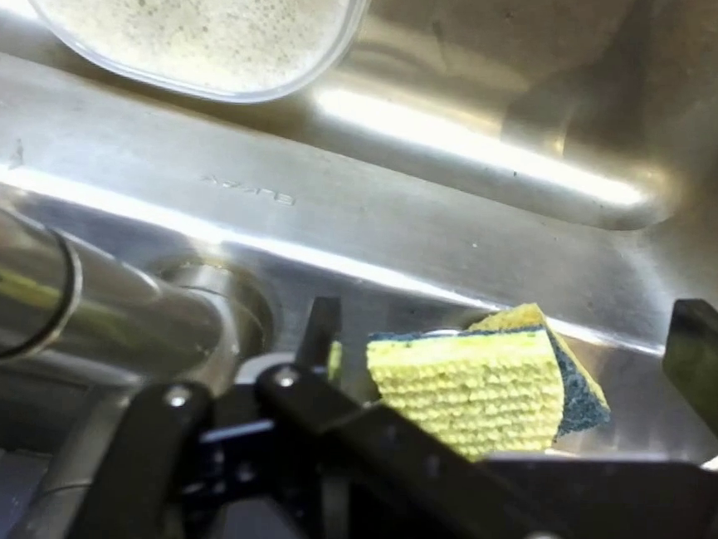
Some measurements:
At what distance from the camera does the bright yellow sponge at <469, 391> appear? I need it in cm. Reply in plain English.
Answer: 22.2 cm from the camera.
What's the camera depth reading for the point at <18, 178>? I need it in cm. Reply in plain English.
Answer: It's roughly 22.9 cm from the lens.
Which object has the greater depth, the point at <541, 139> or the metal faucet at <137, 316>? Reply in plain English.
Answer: That would be the point at <541, 139>.
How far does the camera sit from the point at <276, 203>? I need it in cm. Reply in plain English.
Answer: The camera is 26.0 cm from the point at <276, 203>.
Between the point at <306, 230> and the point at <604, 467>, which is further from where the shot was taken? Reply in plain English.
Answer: the point at <306, 230>
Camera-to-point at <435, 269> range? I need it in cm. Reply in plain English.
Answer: About 25.8 cm from the camera.
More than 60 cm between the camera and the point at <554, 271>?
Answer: No.
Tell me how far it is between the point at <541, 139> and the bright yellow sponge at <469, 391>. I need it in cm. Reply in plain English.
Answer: roughly 16.9 cm
